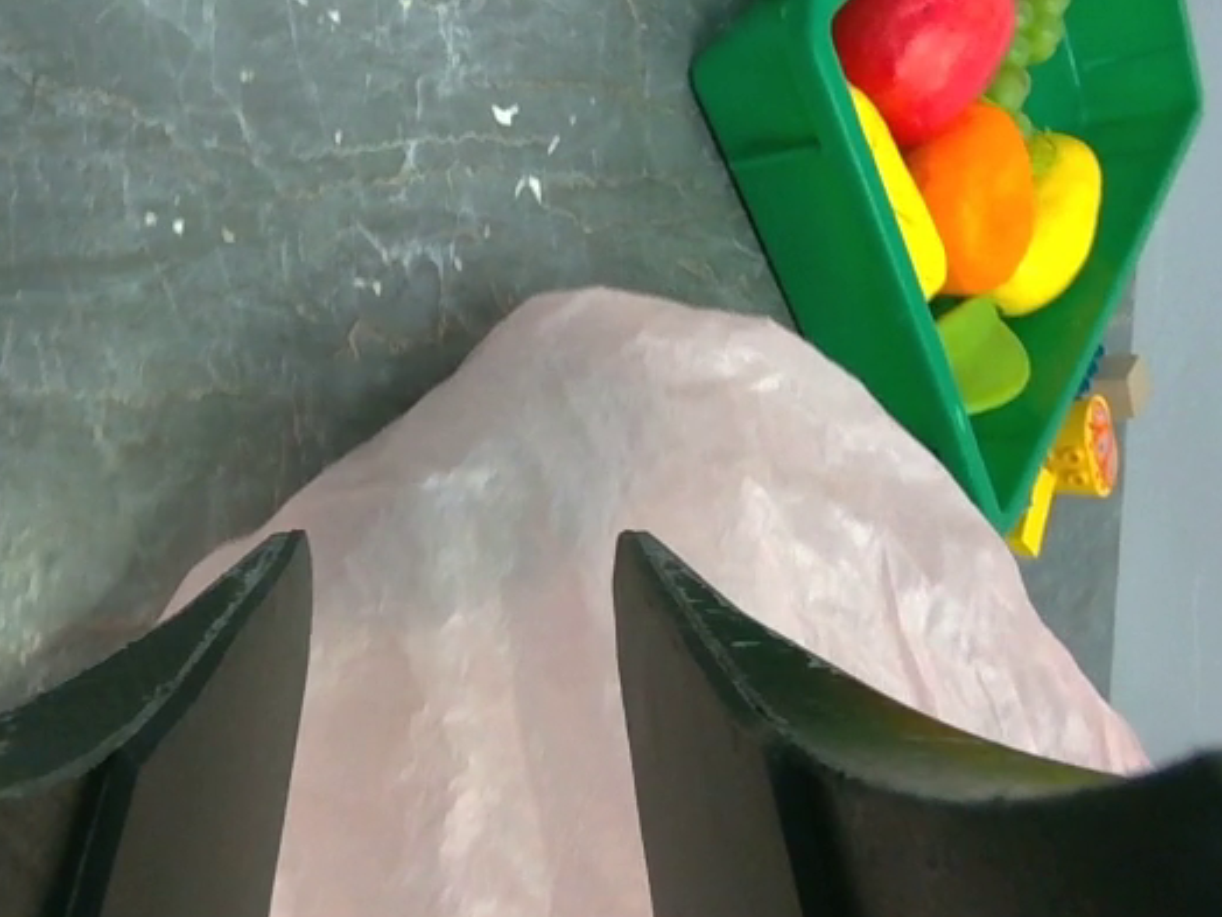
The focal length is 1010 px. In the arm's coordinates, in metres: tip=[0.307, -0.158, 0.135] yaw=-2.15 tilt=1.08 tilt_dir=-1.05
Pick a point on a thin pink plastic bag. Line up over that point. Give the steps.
Thin pink plastic bag: pixel (635, 416)
Spot straight below the gripper: (135, 519)
Gap right in the picture ≈ 0.091 m
Gap up in the picture ≈ 0.024 m
Picture right, in the arm's axes = (cos(yaw), sin(yaw)) = (cos(-2.15), sin(-2.15)) = (-0.547, -0.837)
Picture up, in the arm's axes = (-sin(yaw), cos(yaw)) = (0.837, -0.547)
Move = gap right * picture right + gap up * picture up = 0.091 * (-0.547, -0.837) + 0.024 * (0.837, -0.547) = (-0.030, -0.089) m
Target = tip + move = (0.307, -0.158) + (-0.030, -0.089) = (0.277, -0.247) m
Distance to move = sqrt((-0.030)^2 + (-0.089)^2) = 0.094 m
Lined up to begin with (within 0.02 m)? 0.094 >= 0.02, so no
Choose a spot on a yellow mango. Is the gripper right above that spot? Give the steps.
Yellow mango: pixel (908, 206)
Spot straight below the gripper: (135, 519)
Gap right in the picture ≈ 0.276 m
Gap up in the picture ≈ 0.109 m
Picture right, in the arm's axes = (cos(yaw), sin(yaw)) = (cos(-2.15), sin(-2.15)) = (-0.547, -0.837)
Picture up, in the arm's axes = (-sin(yaw), cos(yaw)) = (0.837, -0.547)
Move = gap right * picture right + gap up * picture up = 0.276 * (-0.547, -0.837) + 0.109 * (0.837, -0.547) = (-0.060, -0.291) m
Target = tip + move = (0.307, -0.158) + (-0.060, -0.291) = (0.247, -0.449) m
Distance to move = sqrt((-0.060)^2 + (-0.291)^2) = 0.297 m
Lined up (within 0.02 m)? 0.297 >= 0.02, so no
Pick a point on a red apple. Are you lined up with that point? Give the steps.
Red apple: pixel (922, 31)
Spot straight below the gripper: (135, 519)
Gap right in the picture ≈ 0.262 m
Gap up in the picture ≈ 0.168 m
Picture right, in the arm's axes = (cos(yaw), sin(yaw)) = (cos(-2.15), sin(-2.15)) = (-0.547, -0.837)
Picture up, in the arm's axes = (-sin(yaw), cos(yaw)) = (0.837, -0.547)
Move = gap right * picture right + gap up * picture up = 0.262 * (-0.547, -0.837) + 0.168 * (0.837, -0.547) = (-0.003, -0.311) m
Target = tip + move = (0.307, -0.158) + (-0.003, -0.311) = (0.304, -0.469) m
Distance to move = sqrt((-0.003)^2 + (-0.311)^2) = 0.311 m
Lined up (within 0.02 m)? 0.311 >= 0.02, so no
